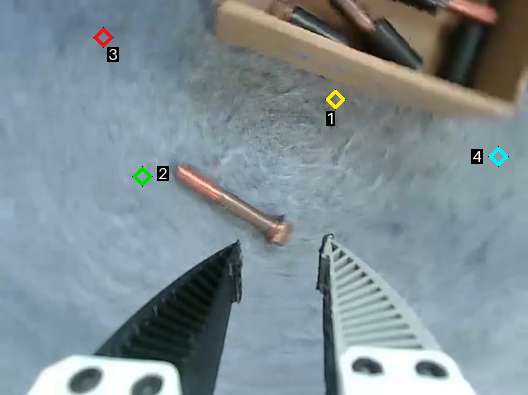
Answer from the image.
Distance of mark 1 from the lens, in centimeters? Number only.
22.0
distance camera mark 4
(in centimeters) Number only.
23.7
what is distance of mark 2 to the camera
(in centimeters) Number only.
21.5
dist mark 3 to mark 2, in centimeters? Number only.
7.7
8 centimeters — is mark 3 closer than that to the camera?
No
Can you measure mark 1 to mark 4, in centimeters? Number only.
11.3
